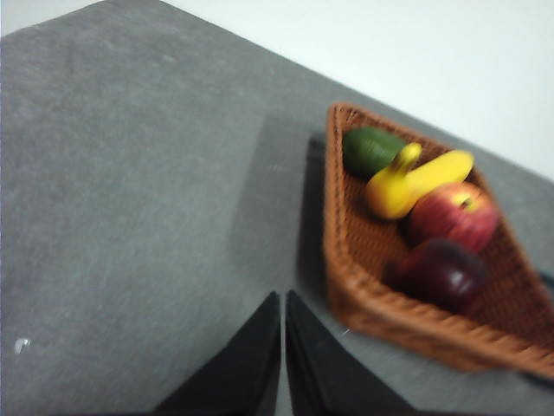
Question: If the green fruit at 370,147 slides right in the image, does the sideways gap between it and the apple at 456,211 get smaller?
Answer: Yes.

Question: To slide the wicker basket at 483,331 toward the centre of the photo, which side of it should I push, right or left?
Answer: Right.

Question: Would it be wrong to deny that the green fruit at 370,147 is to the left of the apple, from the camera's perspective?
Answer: Yes.

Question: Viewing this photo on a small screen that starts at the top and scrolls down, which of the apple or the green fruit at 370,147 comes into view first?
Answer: The green fruit.

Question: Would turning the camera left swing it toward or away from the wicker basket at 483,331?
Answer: Away from.

